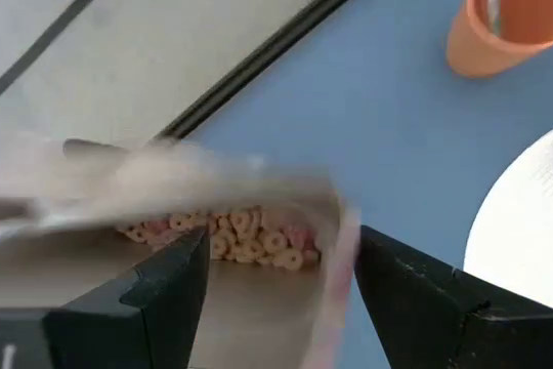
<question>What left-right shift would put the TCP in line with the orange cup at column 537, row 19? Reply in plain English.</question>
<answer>Relative to the jaws, the side-to-side position of the orange cup at column 537, row 19 is 22.6 cm to the right.</answer>
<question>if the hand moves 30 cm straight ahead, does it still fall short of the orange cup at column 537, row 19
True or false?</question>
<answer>False.</answer>
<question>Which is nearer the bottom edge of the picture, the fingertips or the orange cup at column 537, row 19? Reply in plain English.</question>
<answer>The fingertips are closer to the bottom edge than the orange cup at column 537, row 19.</answer>
